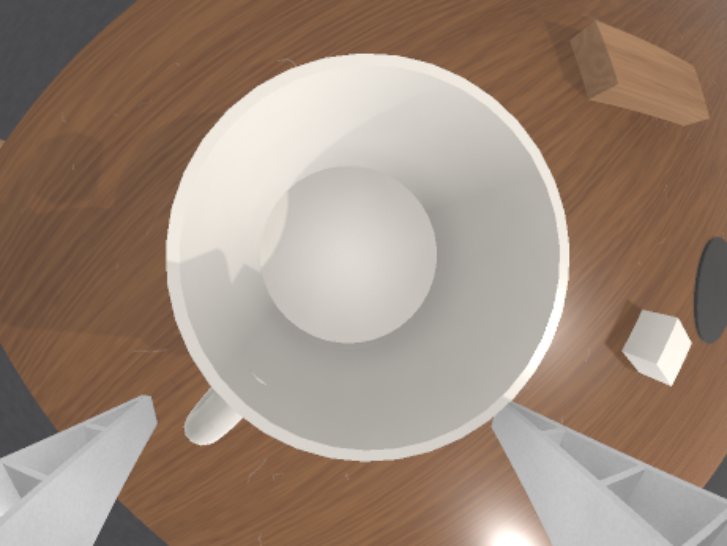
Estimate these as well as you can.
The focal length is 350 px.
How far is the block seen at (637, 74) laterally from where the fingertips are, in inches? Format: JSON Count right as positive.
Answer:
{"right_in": 7.3}
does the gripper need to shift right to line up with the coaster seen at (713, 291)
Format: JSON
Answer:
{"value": true}
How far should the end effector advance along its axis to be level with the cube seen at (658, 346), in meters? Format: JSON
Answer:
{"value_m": 0.053}
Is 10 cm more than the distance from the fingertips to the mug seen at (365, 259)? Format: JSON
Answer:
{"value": true}
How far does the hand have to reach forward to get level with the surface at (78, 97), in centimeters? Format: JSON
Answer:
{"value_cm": 9.3}
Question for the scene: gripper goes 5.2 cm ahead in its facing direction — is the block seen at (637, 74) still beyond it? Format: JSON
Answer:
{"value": true}
